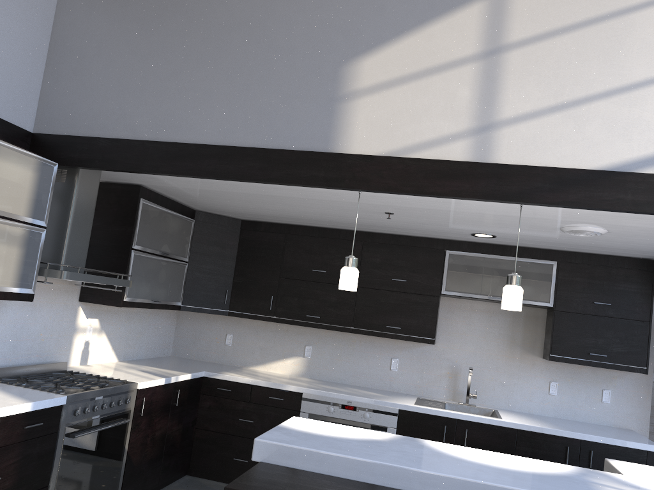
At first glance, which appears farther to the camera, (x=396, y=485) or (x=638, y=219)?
(x=638, y=219)

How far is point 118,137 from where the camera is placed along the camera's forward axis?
11.2 ft

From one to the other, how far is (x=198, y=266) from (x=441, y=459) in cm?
319

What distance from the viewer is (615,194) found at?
2.75 meters

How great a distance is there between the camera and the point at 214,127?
3.29 m

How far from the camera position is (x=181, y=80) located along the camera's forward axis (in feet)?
11.1

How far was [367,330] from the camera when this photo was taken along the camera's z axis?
494 cm

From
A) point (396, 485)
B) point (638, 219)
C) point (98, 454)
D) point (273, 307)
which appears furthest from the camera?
point (273, 307)

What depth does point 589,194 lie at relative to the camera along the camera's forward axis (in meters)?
2.78

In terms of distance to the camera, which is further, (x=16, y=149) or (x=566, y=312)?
(x=566, y=312)

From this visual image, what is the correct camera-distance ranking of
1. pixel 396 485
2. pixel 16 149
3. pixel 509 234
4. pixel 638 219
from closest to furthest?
1. pixel 396 485
2. pixel 16 149
3. pixel 638 219
4. pixel 509 234

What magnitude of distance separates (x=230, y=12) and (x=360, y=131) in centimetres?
111

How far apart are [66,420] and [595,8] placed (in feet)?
11.8

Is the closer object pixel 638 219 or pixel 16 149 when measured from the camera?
pixel 16 149

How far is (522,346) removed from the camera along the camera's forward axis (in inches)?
195

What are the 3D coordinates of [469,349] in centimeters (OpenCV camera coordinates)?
(127, 86, 506)

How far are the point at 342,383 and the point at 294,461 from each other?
2898mm

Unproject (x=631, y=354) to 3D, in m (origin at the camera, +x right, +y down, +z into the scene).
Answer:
(2.41, 0.80, 4.47)

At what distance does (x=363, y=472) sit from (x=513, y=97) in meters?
1.99

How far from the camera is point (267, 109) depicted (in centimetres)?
323

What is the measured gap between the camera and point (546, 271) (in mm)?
4682

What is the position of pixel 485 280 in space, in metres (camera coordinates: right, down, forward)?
(1.33, 0.23, 4.78)

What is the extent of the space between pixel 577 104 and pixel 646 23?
53 cm
